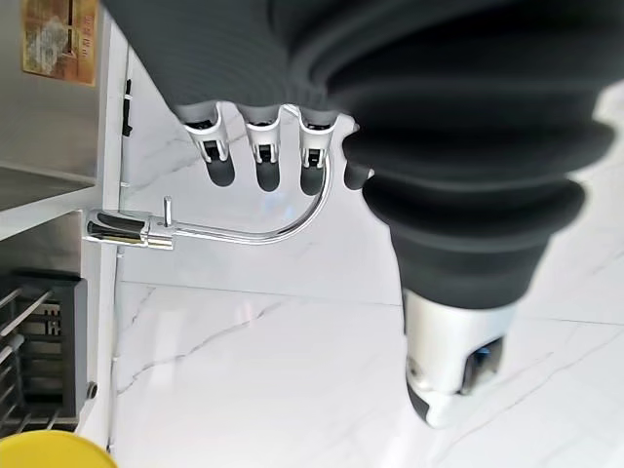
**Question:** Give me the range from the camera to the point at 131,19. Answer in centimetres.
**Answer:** 5.6cm

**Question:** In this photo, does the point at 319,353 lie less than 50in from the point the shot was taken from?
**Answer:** Yes

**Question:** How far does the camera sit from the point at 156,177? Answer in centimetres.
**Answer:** 47.8cm

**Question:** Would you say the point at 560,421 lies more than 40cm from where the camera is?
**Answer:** Yes

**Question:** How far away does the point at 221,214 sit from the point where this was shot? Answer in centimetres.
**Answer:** 52.6cm

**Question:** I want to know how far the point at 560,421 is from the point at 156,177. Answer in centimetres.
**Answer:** 115.1cm

